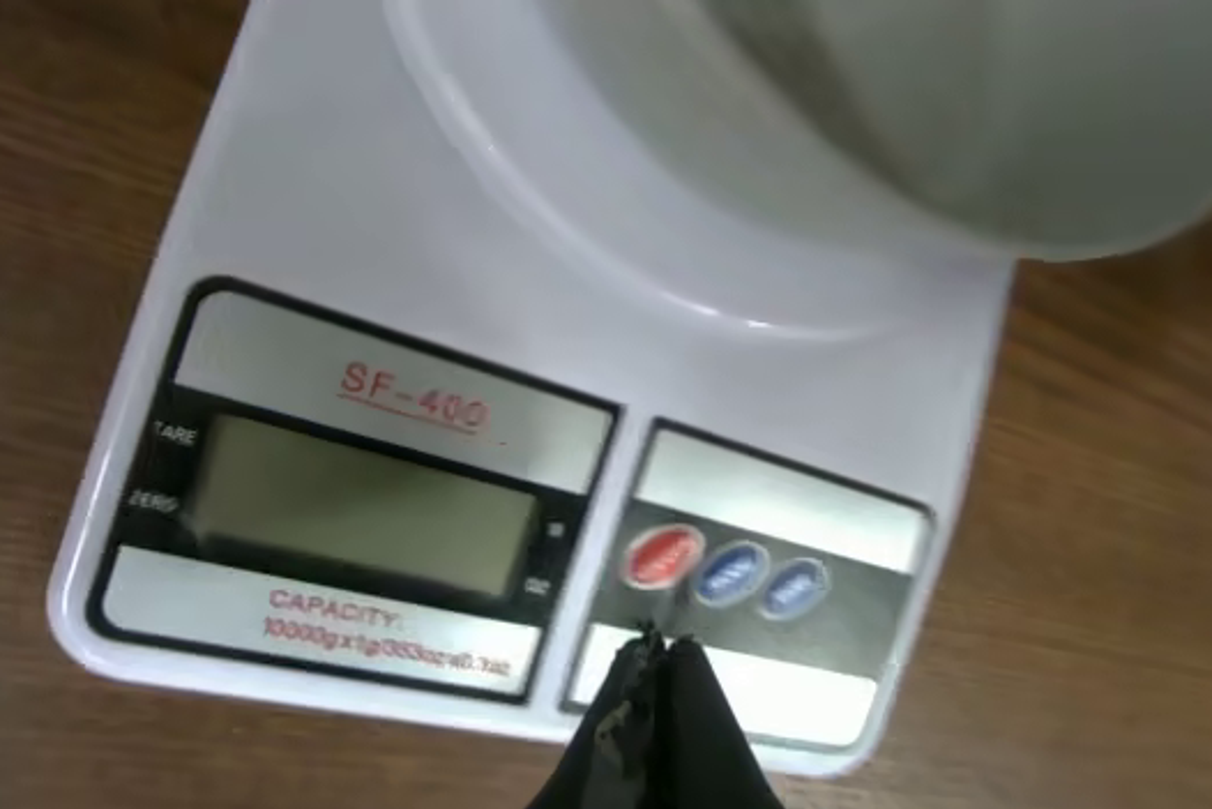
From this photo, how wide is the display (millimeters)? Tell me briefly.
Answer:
Close to 18 millimetres.
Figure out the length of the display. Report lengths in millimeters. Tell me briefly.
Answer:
Probably 50 millimetres.
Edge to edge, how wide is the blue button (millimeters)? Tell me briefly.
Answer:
Close to 15 millimetres.
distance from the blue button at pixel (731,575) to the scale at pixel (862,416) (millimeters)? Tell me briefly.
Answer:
About 41 millimetres apart.
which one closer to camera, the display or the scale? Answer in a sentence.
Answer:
That would be the display.
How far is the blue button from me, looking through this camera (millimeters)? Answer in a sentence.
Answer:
I'd estimate 144 millimetres.
